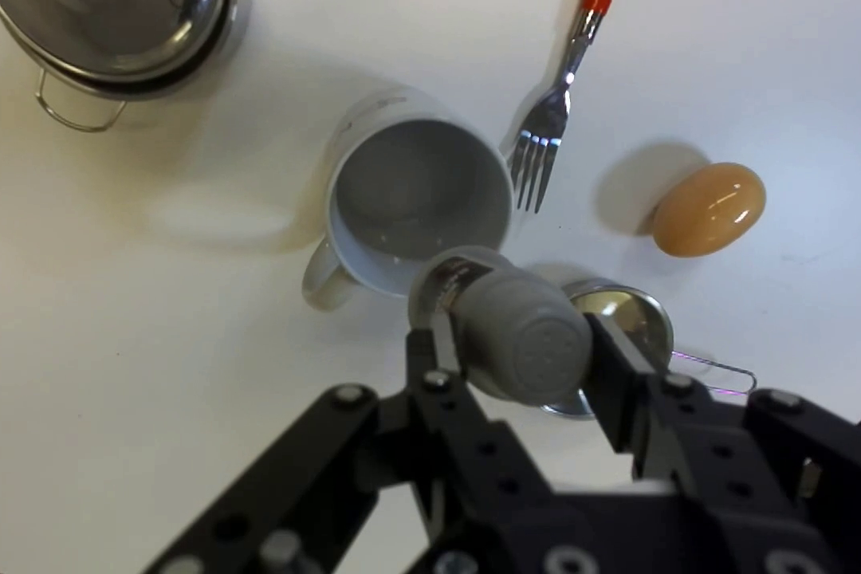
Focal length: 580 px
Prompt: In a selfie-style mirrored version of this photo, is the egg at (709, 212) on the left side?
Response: yes

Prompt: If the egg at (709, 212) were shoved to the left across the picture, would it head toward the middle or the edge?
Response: the middle

